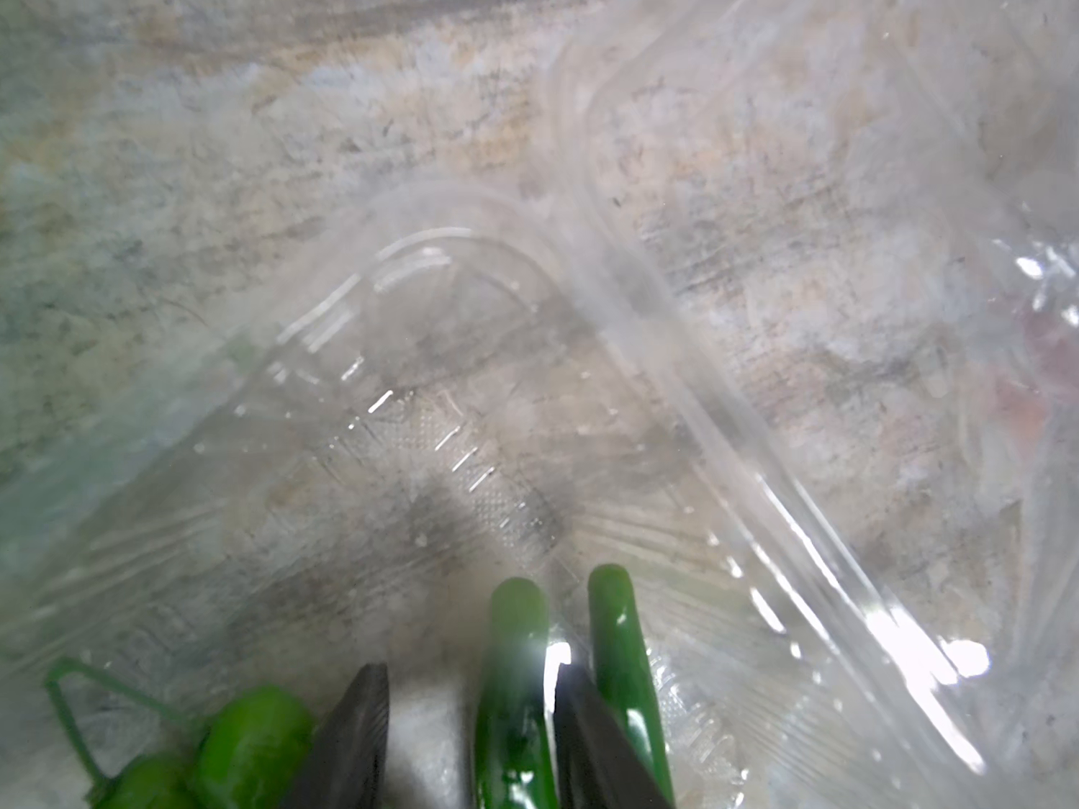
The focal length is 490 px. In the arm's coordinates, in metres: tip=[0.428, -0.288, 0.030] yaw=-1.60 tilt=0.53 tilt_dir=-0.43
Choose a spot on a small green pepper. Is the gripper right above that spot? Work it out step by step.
Small green pepper: at (516, 789)
Where the gripper would land: (458, 655)
Offset right in the image ≈ 0.005 m
Offset up in the image ≈ -0.014 m
Image right, in the arm's axes = (cos(yaw), sin(yaw)) = (cos(-1.60), sin(-1.60)) = (-0.029, -1.000)
Image up, in the arm's axes = (-sin(yaw), cos(yaw)) = (1.000, -0.029)
Move = offset right · image right + offset up · image up = 0.005 · (-0.029, -1.000) + (-0.014) · (1.000, -0.029) = (-0.014, -0.005) m
New position = tip + move = (0.428, -0.288) + (-0.014, -0.005) = (0.414, -0.293) m
Length of the move = √((-0.014)² + (-0.005)²) = 0.015 m
Lined up (within 0.02 m)? 0.015 < 0.02, so yes
